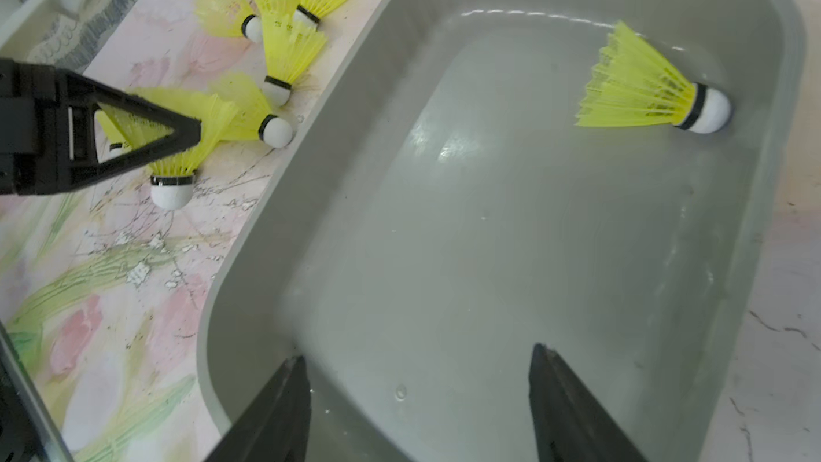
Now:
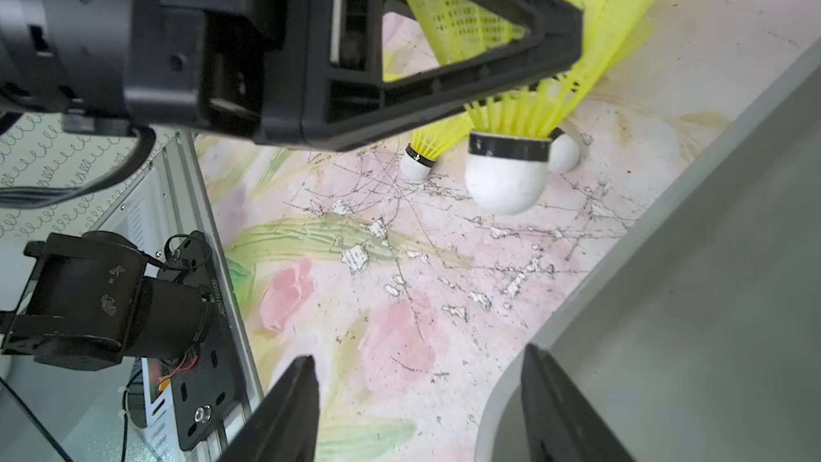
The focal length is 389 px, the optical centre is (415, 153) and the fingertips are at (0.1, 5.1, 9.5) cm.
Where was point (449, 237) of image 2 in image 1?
[213, 223]
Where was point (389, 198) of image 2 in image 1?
[164, 214]
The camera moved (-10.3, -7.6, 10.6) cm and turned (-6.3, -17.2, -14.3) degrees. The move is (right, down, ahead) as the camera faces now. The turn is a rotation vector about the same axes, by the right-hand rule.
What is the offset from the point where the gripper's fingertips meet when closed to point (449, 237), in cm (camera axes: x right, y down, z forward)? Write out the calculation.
Same point in image 1: (213, 223)
Lens distortion: small
Corrected for the turn = (213, 223) rotated by (6.3, 17.2, 14.3) degrees = (340, 142)
Disparity in x = 340 - 449 = -109 px
Pixels from centre = 340 - 415 = -75 px
Depth = (focal length * move right - pixels from centre * move ahead) / disparity = (389 * (-10.3) - (-75) * 10.6) / (-109) = (-4006.7 - (-795)) / (-109) = -3211.7 / (-109) = 29.5 cm
Right of the camera ≈ 2.6 cm
Down from the camera ≈ 5.9 cm
From the fingertips = (right, down, depth) - fingertips = (2.6, 5.9, 29.5) - (0.1, 5.1, 9.5) = (2.5, 0.8, 20.0) cm
Between the fingers? no
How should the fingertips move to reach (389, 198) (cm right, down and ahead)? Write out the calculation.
Same point in image 1: (164, 214)
Lens distortion: small
Corrected for the turn = (164, 214) rotated by (6.3, 17.2, 14.3) degrees = (305, 124)
Disparity in x = 305 - 389 = -84 px
Pixels from centre = 305 - 415 = -110 px
Depth = (focal length * move right - pixels from centre * move ahead) / disparity = (389 * (-10.3) - (-110) * 10.6) / (-84) = (-4006.7 - (-1166)) / (-84) = -2840.7 / (-84) = 33.8 cm
Right of the camera ≈ -2.3 cm
Down from the camera ≈ 3.7 cm
From the fingertips = (right, down, depth) - fingertips = (-2.3, 3.7, 33.8) - (0.1, 5.1, 9.5) = (-2.4, -1.4, 24.3) cm
Between the fingers? no
